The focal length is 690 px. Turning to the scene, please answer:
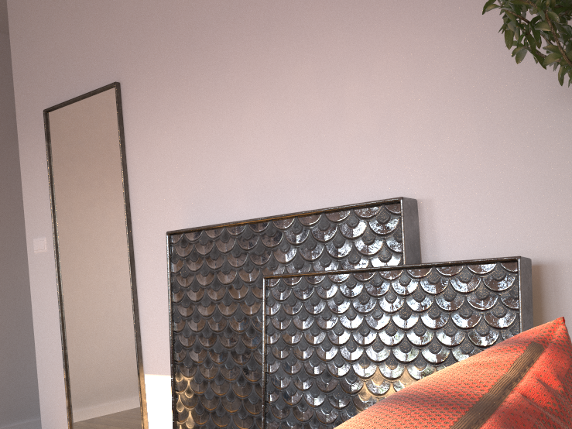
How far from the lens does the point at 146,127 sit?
335 cm

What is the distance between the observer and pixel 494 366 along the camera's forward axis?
1.44 ft

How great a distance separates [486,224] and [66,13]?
266 centimetres

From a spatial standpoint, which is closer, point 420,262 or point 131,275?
point 420,262

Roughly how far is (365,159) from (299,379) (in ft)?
2.72

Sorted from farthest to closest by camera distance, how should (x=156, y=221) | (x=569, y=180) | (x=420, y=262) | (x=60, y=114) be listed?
(x=60, y=114) → (x=156, y=221) → (x=420, y=262) → (x=569, y=180)

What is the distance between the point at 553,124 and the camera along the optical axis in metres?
2.05

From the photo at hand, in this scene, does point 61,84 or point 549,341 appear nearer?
point 549,341

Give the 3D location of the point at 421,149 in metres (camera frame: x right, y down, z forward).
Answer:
(0.46, -0.22, 2.35)

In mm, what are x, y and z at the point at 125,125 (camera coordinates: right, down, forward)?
(-784, -435, 3460)

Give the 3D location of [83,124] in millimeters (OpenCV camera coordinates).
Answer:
(-1048, -464, 3680)

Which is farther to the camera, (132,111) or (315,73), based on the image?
(132,111)

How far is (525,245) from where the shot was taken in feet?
6.88

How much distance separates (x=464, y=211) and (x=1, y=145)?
395 cm

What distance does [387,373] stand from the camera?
2187 millimetres

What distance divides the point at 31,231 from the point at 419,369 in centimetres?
275

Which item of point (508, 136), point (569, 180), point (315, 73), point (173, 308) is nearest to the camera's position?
point (569, 180)

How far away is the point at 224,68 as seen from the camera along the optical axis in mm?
2994

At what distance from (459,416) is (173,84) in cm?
301

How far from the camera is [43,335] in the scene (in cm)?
399

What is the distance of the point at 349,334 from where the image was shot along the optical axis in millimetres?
2311

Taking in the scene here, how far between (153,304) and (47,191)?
3.57 ft

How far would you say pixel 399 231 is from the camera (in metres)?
2.30
